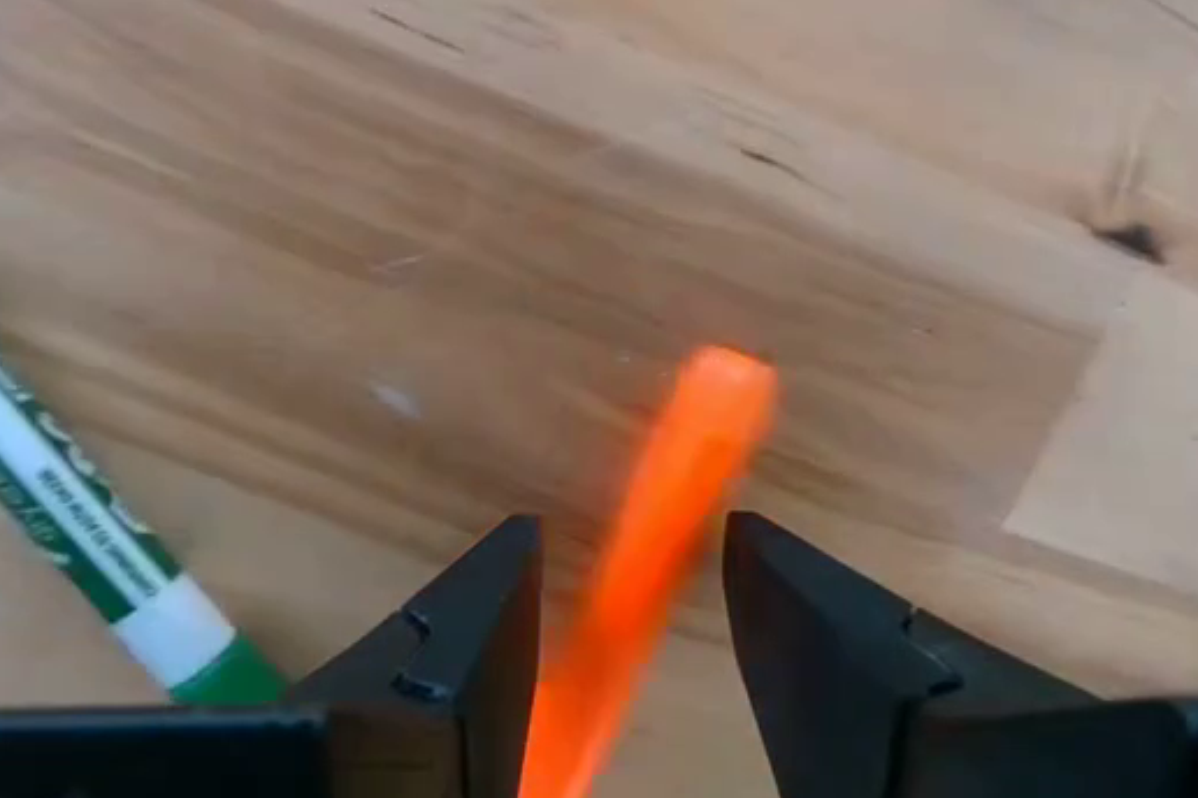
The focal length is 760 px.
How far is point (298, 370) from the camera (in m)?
0.101
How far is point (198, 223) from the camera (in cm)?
9.5
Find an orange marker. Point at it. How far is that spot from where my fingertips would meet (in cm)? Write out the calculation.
Where the fingertips would meet: at (641, 543), depth ≈ 10.9 cm
Orange marker: at (653, 541), depth ≈ 11.2 cm
Forward = object depth - fingertip depth = 11.2 - 10.9 = 0.3 cm
Right of the fingertips ≈ 0.2 cm
Down from the fingertips ≈ 0.0 cm
Distance = √(forward² + right² + down²) = √(0.3² + 0.2² + 0.0²) = 0.4 cm
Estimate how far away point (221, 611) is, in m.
0.107
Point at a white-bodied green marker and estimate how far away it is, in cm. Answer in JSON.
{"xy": [26, 467], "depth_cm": 9.2}
